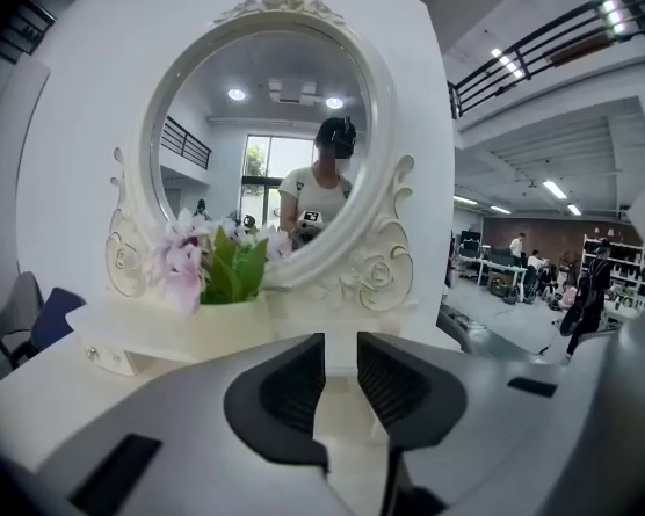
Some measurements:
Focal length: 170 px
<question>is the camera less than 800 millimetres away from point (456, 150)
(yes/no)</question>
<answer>no</answer>
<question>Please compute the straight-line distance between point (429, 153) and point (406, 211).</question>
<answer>159 millimetres</answer>
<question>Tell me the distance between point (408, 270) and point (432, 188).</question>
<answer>205 millimetres</answer>
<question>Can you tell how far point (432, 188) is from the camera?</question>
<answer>339 millimetres</answer>
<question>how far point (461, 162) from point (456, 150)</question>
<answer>726 millimetres</answer>
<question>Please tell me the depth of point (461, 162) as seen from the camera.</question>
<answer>2350 millimetres</answer>
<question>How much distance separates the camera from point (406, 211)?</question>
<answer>337 millimetres</answer>
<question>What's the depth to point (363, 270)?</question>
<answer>295 millimetres</answer>
